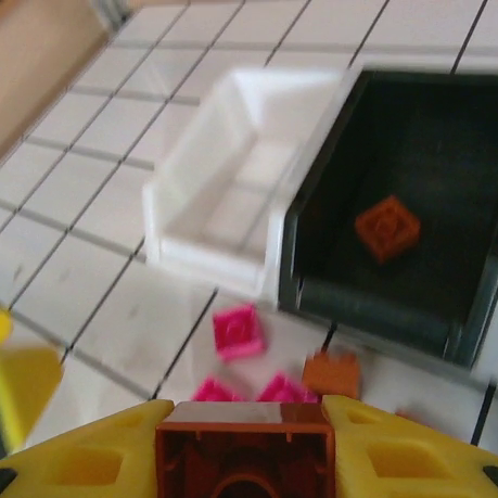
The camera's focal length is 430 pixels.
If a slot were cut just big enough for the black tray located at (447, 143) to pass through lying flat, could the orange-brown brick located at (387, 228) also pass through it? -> Yes.
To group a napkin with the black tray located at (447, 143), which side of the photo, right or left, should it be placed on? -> Right.
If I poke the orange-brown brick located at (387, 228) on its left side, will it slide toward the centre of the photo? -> No.
